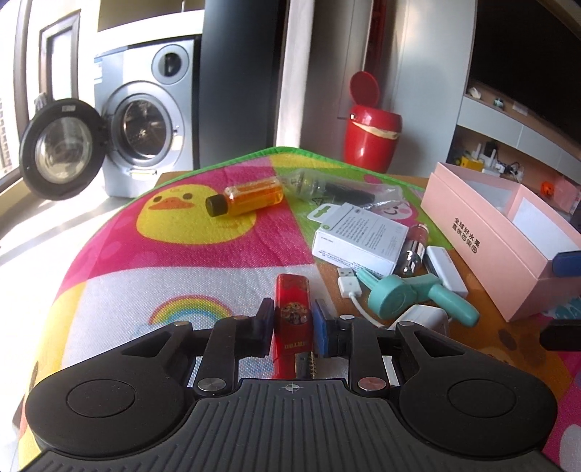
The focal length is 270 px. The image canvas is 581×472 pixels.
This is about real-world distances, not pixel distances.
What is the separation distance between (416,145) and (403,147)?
0.299ft

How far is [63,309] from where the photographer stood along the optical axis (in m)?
0.15

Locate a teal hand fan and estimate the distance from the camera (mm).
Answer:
[410, 294], 168 mm

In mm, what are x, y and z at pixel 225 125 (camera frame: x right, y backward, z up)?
(-287, -1086, 495)

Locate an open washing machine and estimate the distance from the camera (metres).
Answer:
[142,123], 1.147 metres

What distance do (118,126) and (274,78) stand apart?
2.713 feet

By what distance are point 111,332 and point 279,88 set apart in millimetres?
1093

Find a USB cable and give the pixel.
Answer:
[350,285]

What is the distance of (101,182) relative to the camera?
1.26 meters

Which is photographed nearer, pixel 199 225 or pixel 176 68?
pixel 199 225

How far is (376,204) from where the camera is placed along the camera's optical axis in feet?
1.05

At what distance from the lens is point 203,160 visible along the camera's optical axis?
3.902 feet

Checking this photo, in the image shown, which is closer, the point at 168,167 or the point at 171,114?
the point at 171,114

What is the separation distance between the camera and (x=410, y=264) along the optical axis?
0.20 m

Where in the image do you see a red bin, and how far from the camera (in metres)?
(370, 142), 1.089 metres

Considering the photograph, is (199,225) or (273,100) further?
(273,100)

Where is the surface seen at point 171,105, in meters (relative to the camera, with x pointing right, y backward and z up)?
(-0.532, -1.019, 0.591)

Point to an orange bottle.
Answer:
[251,198]

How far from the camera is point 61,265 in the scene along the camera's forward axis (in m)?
0.85

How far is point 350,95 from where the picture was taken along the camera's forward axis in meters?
1.14

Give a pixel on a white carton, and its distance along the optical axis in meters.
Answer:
(360, 240), 0.208 meters

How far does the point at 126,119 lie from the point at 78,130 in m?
0.27

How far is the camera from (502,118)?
1.26 m
